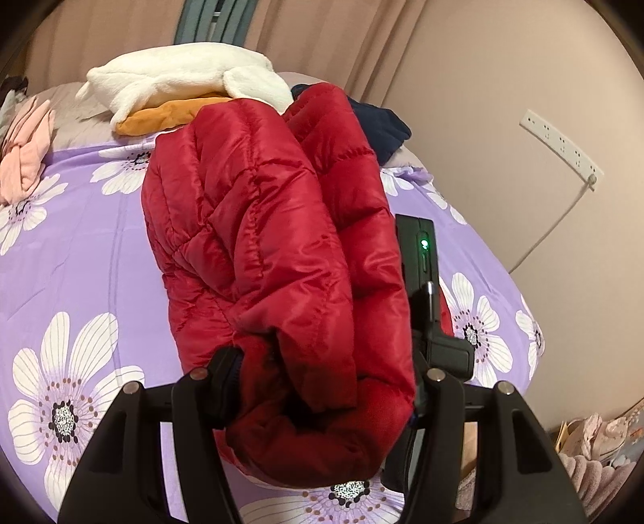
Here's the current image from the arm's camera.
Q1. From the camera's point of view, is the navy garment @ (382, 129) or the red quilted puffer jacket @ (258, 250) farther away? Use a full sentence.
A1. Depth comparison of the red quilted puffer jacket @ (258, 250) and the navy garment @ (382, 129): the farther is the navy garment.

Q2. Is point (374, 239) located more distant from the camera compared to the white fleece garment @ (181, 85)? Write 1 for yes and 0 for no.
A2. 0

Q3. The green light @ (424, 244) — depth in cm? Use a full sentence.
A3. Looking through the camera, the green light @ (424, 244) is about 12.5 centimeters away.

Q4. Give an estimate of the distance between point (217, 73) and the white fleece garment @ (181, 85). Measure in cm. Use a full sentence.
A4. The Euclidean distance from point (217, 73) to the white fleece garment @ (181, 85) measures 8.3 centimeters.

